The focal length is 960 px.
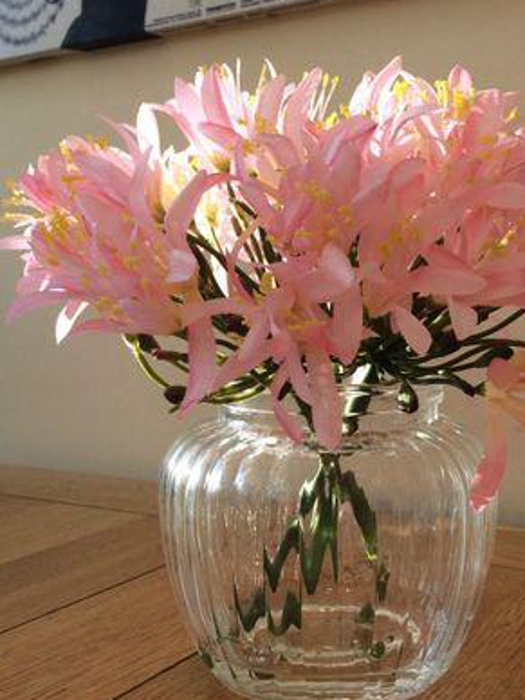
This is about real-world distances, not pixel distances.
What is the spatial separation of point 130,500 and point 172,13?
22.9 inches

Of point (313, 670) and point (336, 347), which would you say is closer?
point (336, 347)

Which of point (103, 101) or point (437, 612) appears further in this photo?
point (103, 101)

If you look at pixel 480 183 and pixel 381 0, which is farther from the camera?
pixel 381 0

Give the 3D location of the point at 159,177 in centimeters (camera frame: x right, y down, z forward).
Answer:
(-5, -9, 49)

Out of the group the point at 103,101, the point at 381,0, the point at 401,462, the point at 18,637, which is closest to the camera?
the point at 401,462

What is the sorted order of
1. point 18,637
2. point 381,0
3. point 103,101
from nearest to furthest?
point 18,637, point 381,0, point 103,101

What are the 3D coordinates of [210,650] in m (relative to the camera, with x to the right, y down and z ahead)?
(-0.03, 0.18, 0.56)

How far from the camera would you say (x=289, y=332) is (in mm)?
421

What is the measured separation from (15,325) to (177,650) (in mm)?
878

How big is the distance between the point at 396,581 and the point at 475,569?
0.17 ft

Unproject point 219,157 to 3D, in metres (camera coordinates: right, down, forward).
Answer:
(-0.02, -0.10, 0.48)

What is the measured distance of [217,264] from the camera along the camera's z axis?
50cm

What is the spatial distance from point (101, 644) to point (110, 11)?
0.84 meters

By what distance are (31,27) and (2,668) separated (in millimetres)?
942

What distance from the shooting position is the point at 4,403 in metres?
1.47

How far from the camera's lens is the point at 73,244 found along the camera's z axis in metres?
0.46

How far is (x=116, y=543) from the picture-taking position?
0.93 metres

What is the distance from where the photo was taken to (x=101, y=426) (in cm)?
134

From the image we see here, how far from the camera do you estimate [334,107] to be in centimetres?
109

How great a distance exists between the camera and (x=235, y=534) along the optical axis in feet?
1.74

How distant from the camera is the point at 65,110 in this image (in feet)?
4.37

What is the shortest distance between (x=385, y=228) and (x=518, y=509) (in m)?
0.68
